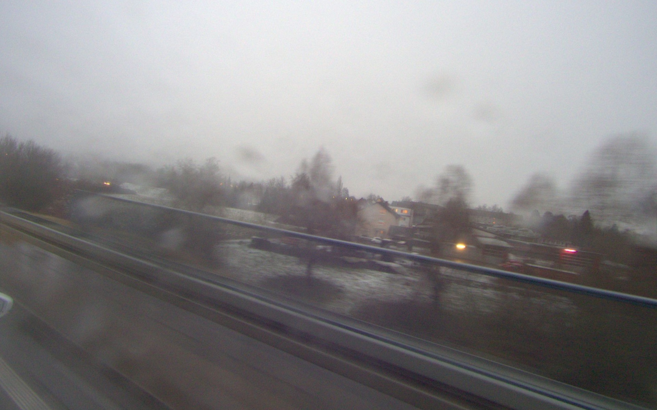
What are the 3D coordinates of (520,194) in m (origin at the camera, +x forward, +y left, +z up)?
(29.55, -16.65, 1.68)

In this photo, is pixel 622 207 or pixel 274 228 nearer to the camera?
pixel 274 228

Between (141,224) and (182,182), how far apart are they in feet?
62.6

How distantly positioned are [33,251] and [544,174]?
32354 mm

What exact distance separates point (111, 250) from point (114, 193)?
8.74 feet

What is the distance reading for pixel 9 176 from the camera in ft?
117

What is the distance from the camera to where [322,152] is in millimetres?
40451

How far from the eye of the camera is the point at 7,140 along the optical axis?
34807mm

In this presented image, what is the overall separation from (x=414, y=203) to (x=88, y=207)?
31765mm

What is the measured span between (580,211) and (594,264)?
4375 millimetres

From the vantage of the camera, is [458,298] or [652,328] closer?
[458,298]

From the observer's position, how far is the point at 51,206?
3367 centimetres

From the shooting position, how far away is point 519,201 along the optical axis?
29236mm

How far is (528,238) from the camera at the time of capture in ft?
88.6

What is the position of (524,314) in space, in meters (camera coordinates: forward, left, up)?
(29.33, -16.88, -8.37)

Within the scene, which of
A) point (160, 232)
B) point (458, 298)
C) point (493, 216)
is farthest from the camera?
point (458, 298)

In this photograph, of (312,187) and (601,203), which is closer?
(601,203)

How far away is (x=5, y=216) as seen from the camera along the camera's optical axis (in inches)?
241

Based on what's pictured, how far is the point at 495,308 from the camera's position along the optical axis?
49.9ft

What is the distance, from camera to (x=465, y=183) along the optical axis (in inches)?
1341

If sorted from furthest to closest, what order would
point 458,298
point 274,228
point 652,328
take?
point 652,328, point 458,298, point 274,228

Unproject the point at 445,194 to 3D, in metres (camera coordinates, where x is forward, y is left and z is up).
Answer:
(34.95, -11.93, 1.95)

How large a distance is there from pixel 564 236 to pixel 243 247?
25.0 m
